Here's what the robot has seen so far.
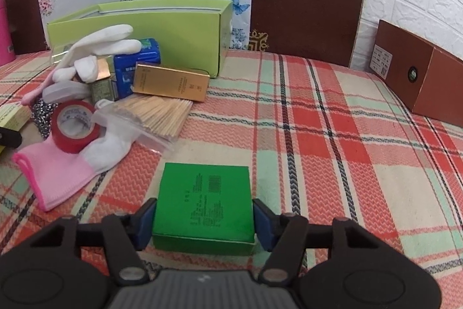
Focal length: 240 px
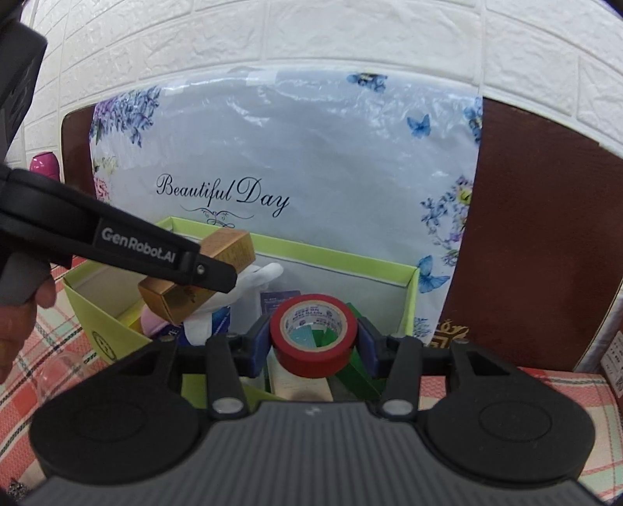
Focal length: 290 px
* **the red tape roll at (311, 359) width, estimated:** 3.6cm
